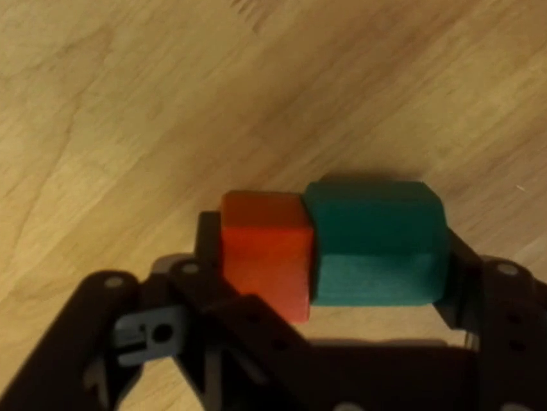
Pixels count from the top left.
Q1. For the log: distance between the green block near (379, 219) and the orange-red block near (265, 219) in cm? Number only.
A1. 3.4

Q2. What does the green block near (379, 219) measure across in cm? Number only.
A2. 3.8

Q3. Say the depth of the green block near (379, 219). Report lengths in cm. Number only.
A3. 13.8

Q4. How far into the scene is the orange-red block near (265, 219), counting from the camera in cm? Number only.
A4. 14.5

